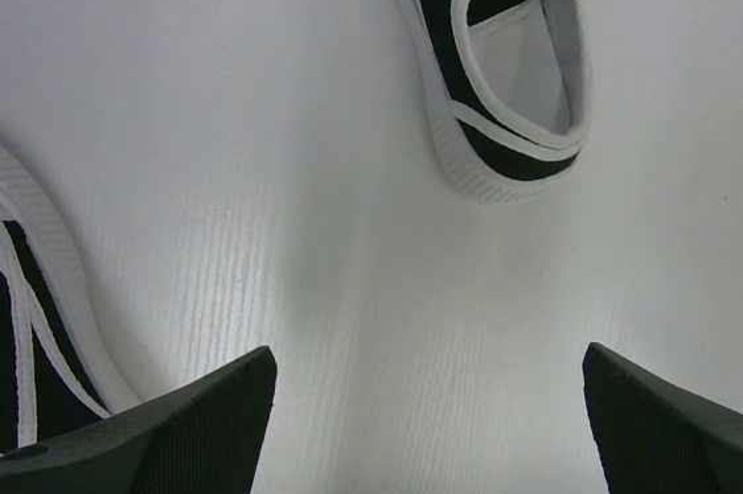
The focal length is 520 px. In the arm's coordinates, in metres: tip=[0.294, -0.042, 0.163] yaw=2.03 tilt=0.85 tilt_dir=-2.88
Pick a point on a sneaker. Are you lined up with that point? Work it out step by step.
Sneaker: pixel (497, 35)
Where the gripper would land if lowered vertically: (369, 310)
Error right in the picture ≈ 0.062 m
Error up in the picture ≈ 0.142 m
Picture right, in the arm's axes = (cos(yaw), sin(yaw)) = (cos(2.03), sin(2.03)) = (-0.443, 0.896)
Picture up, in the arm's axes = (-sin(yaw), cos(yaw)) = (-0.896, -0.443)
Move = error right × picture right + error up × picture up = 0.062 × (-0.443, 0.896) + 0.142 × (-0.896, -0.443) = (-0.155, -0.007) m
Target = tip + move = (0.294, -0.042) + (-0.155, -0.007) = (0.139, -0.049) m
Length of the move = √((-0.155)² + (-0.007)²) = 0.155 m
Lined up (within 0.02 m)? 0.155 ≥ 0.02, so no
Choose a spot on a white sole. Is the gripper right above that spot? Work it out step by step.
White sole: pixel (24, 200)
Where the gripper would land if lowered vertically: (369, 310)
Error right in the picture ≈ -0.163 m
Error up in the picture ≈ 0.057 m
Picture right, in the arm's axes = (cos(yaw), sin(yaw)) = (cos(2.03), sin(2.03)) = (-0.443, 0.896)
Picture up, in the arm's axes = (-sin(yaw), cos(yaw)) = (-0.896, -0.443)
Move = error right × picture right + error up × picture up = -0.163 × (-0.443, 0.896) + 0.057 × (-0.896, -0.443) = (0.021, -0.171) m
Target = tip + move = (0.294, -0.042) + (0.021, -0.171) = (0.315, -0.213) m
Length of the move = √(0.021² + (-0.171)²) = 0.172 m
Lined up (within 0.02 m)? 0.172 ≥ 0.02, so no
